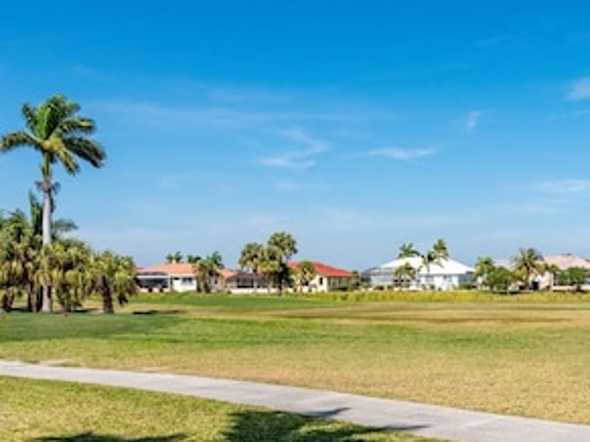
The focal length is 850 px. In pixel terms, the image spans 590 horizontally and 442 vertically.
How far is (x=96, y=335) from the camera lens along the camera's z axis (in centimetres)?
2825

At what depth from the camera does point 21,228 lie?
5472 cm

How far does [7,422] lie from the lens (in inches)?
445

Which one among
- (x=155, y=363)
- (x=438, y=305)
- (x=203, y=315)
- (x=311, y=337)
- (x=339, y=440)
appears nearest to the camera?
(x=339, y=440)

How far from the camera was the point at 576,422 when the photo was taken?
34.9 feet

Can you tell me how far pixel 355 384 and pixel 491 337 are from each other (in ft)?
46.2

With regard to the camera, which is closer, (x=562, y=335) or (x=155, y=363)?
(x=155, y=363)

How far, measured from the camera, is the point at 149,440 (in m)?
9.95

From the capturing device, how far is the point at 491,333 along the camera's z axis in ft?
99.2

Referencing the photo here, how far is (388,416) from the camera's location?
37.5ft

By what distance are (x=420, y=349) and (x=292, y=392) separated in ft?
32.8

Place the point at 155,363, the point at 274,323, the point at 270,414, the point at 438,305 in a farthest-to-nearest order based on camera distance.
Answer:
the point at 438,305 → the point at 274,323 → the point at 155,363 → the point at 270,414

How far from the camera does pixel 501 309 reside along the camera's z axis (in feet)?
197

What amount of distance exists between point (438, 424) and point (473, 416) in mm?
781

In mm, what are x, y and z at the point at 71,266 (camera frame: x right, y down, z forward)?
(-12497, 2615, 48307)

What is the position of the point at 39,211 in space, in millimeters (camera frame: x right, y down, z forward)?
(-17057, -546, 57855)

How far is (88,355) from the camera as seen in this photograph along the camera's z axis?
20.9 m

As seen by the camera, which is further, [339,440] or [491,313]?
[491,313]

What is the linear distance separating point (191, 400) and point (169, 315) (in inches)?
1234

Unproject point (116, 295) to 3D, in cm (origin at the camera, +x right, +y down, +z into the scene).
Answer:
(-1022, 430, 4917)

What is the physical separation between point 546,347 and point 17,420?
16170 millimetres

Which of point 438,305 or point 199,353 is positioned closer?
point 199,353

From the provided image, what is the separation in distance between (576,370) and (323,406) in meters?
7.20
